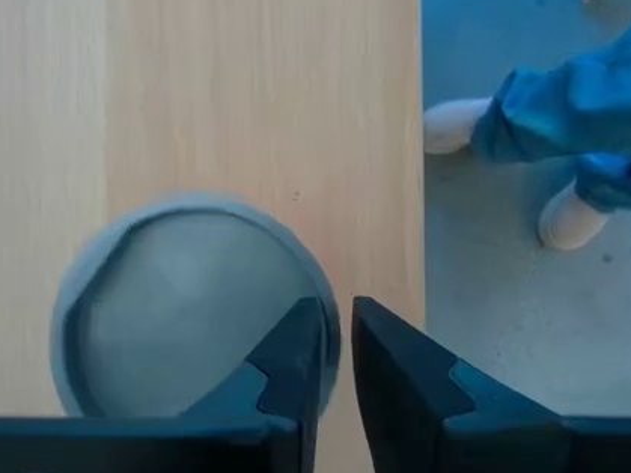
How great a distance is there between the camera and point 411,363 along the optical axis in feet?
0.241

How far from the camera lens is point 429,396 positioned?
6.4 cm

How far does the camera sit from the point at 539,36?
117.3cm

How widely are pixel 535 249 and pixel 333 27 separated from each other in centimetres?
111.4

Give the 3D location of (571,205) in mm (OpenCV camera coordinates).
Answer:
(553, -67, 1088)

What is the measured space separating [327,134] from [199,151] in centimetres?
4.5

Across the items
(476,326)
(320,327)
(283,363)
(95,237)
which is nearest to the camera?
(283,363)

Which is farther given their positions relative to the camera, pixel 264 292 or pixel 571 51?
pixel 571 51

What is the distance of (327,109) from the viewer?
170 mm

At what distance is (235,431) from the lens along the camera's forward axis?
0.114 ft

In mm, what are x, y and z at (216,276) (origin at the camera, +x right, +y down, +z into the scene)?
(-23, 9, 111)

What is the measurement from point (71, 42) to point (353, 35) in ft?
0.324

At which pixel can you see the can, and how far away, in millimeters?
[193,308], 111 millimeters

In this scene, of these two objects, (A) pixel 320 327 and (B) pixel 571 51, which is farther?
(B) pixel 571 51

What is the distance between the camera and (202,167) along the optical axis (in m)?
0.167

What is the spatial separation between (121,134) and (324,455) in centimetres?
13.1

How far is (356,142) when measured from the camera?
17.0cm

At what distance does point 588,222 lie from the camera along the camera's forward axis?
1.086 meters
